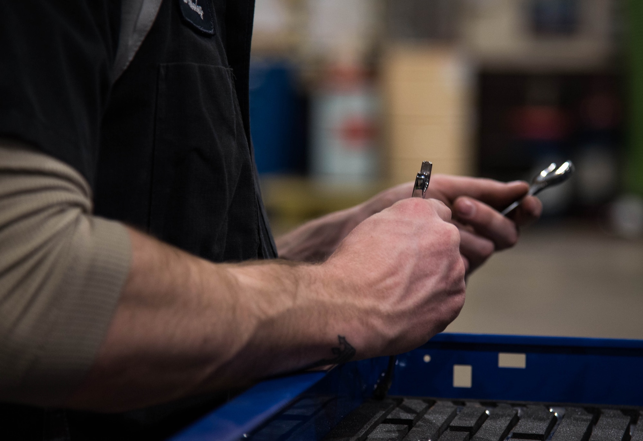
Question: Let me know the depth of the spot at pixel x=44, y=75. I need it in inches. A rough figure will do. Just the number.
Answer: 27

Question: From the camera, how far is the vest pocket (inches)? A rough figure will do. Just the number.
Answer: 34

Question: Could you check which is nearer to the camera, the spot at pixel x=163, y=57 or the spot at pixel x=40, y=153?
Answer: spot at pixel x=40, y=153

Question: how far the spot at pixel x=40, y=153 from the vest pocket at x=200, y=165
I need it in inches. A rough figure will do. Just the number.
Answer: 8

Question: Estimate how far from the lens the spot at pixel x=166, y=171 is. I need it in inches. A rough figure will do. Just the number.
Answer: 33

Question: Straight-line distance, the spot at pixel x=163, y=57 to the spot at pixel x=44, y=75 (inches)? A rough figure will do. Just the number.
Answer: 6

